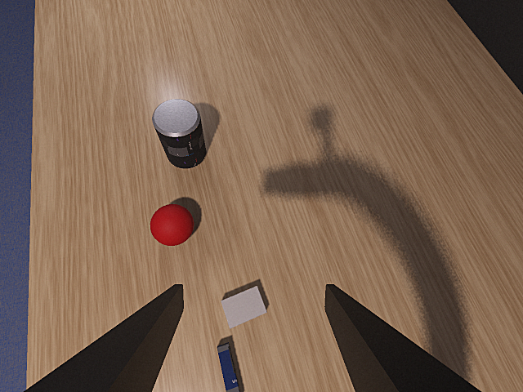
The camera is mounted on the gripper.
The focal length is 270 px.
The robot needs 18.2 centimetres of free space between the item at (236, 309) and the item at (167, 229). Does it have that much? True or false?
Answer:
false
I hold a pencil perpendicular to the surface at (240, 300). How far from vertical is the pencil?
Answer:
0°
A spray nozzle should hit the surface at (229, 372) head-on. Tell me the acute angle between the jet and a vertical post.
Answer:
0°
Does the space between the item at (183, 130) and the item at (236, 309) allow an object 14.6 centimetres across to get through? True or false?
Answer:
true
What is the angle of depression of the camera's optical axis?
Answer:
66°
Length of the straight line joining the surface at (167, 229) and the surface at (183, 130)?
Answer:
15.2 centimetres
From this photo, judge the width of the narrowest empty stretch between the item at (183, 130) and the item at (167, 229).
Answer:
8.5 centimetres
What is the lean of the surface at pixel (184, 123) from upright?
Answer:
90°
